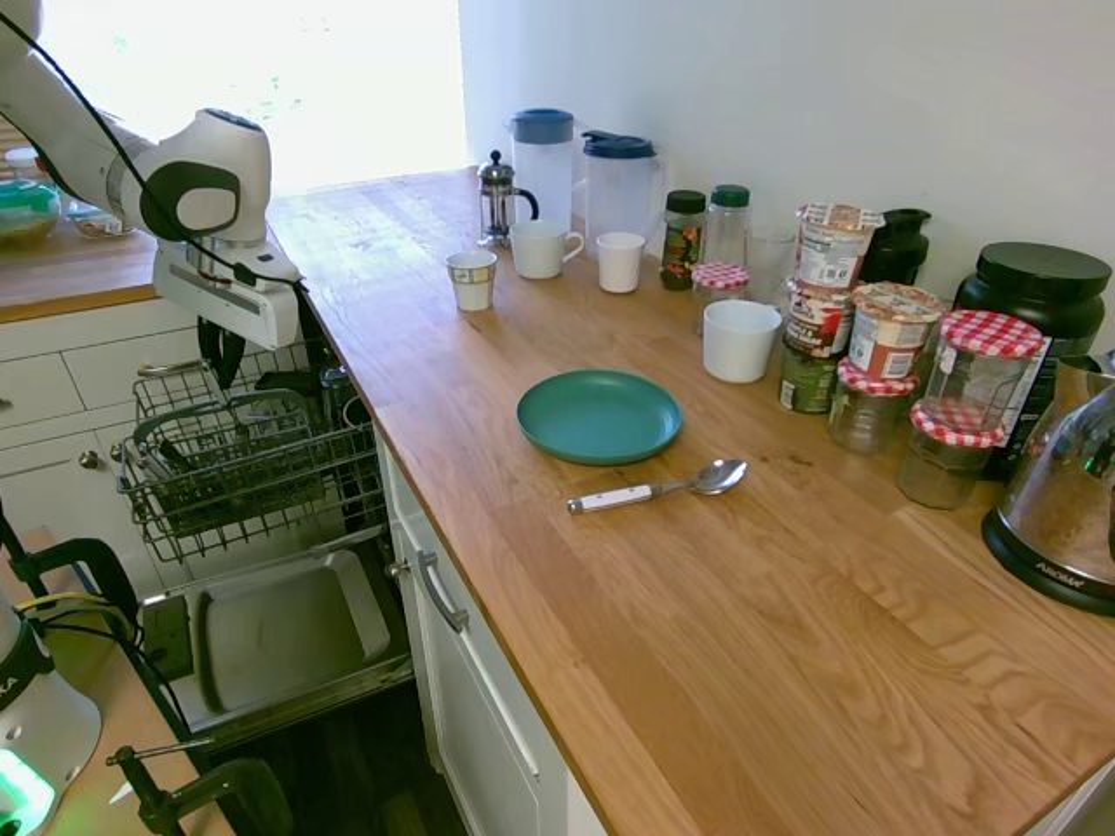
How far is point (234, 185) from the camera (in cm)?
73.2
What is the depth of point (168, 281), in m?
0.860
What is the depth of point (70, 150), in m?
0.687
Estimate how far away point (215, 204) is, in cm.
71.6
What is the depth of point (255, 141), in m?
0.749
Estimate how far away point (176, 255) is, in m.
0.838
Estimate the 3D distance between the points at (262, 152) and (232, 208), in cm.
7.6
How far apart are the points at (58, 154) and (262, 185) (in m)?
0.189
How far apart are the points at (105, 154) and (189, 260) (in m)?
0.146
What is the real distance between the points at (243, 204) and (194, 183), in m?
0.082
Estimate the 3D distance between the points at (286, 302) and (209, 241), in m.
0.104
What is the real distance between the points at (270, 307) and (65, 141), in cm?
24.6
